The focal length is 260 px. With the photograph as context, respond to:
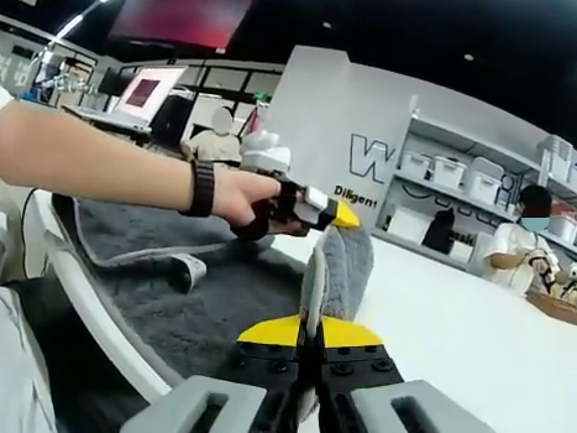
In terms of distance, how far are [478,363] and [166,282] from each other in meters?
0.371

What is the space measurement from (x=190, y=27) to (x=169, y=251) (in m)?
0.786

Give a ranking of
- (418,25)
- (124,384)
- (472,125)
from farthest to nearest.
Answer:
(472,125) > (418,25) > (124,384)

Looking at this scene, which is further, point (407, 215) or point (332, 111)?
point (332, 111)

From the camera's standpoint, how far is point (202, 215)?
27.3 centimetres

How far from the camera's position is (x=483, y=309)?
46.3 cm

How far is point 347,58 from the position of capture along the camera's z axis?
274.5 cm

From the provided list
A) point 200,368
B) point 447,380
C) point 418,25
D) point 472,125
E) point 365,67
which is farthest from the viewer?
point 365,67

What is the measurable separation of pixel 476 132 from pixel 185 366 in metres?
3.242

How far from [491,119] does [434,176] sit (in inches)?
53.21

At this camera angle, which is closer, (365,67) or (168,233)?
(168,233)

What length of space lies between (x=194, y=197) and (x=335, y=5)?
9.487ft

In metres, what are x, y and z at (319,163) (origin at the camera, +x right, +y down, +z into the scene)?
(0.356, -0.605, 2.964)

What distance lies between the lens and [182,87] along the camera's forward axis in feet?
14.728

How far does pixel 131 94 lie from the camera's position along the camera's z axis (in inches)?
31.04

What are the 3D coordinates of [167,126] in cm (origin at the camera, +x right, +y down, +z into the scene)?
(-141.4, -100.6, 265.9)

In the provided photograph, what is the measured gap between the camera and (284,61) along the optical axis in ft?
11.680

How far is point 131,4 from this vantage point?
0.638 meters

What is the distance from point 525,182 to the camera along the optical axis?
2.000m

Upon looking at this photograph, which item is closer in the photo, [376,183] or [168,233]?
[168,233]

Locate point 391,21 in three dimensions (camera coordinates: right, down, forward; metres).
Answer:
(1.023, -1.969, 1.955)

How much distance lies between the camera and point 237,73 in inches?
157.95

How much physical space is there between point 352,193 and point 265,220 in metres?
2.656
